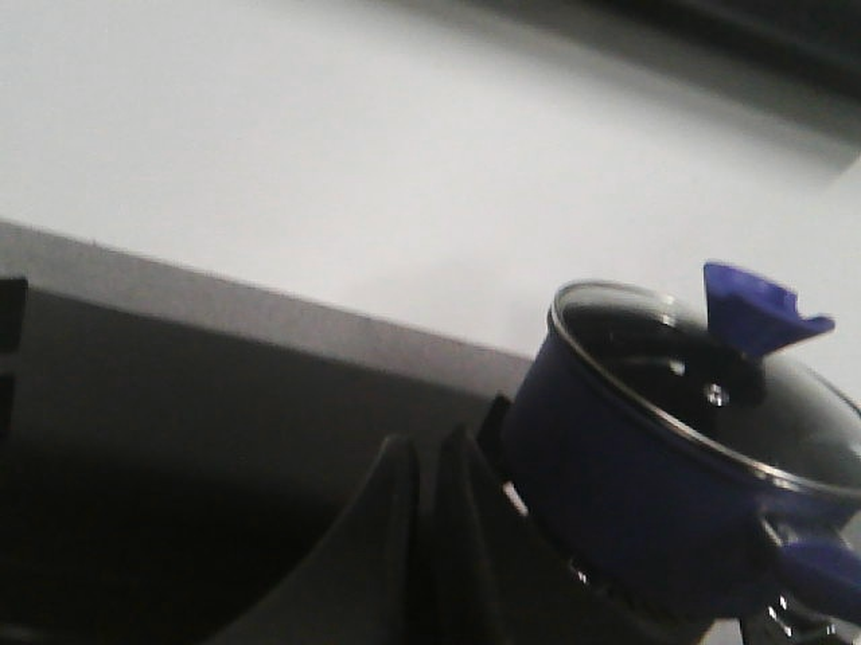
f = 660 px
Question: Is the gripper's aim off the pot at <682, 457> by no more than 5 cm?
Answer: No

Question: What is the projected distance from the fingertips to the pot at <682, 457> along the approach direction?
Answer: Something like 4.1 in.

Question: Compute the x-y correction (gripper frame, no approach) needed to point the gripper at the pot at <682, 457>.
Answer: It's 3.6 in right and 2.6 in down.

